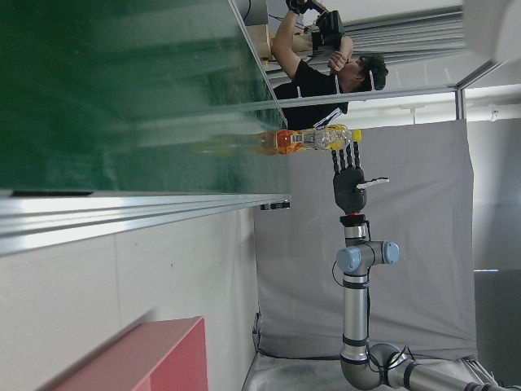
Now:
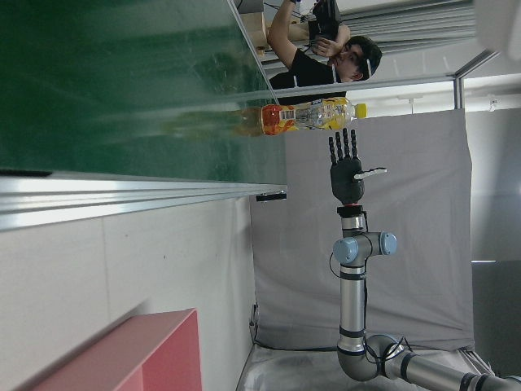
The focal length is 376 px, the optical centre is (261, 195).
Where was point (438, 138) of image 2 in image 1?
[440, 148]
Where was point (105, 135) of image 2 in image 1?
[135, 155]
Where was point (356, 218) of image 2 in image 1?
[359, 227]
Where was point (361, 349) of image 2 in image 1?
[364, 357]
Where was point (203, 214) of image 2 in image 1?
[209, 223]
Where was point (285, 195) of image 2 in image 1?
[288, 204]
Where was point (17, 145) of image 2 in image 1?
[67, 168]
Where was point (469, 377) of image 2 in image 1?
[472, 386]
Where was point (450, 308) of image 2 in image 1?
[453, 317]
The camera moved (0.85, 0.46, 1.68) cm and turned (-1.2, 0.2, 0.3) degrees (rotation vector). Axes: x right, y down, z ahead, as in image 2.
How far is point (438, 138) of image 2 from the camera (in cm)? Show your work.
Same point in image 1: (440, 148)
Lens distortion: small
With the camera's turn undone = (440, 148) rotated by (1.2, -0.2, -0.3) degrees = (439, 139)
Shift in x = 439 - 438 = 1 px, too small to triangulate
Estimated depth ≈ 156.7 cm
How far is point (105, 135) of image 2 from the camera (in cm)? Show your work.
Same point in image 1: (135, 155)
Lens distortion: small
With the camera's turn undone = (135, 155) rotated by (1.2, -0.2, -0.3) degrees = (133, 148)
Shift in x = 133 - 105 = 28 px
Pixels from centre = 133 - 261 = -128 px
Depth = (focal length × move right - pixels from centre × move ahead) / shift = (376 × 0.85 - (-128) × 1.68) / 28 = (319.6 - (-215.04)) / 28 = 534.64 / 28 = 19.1 cm
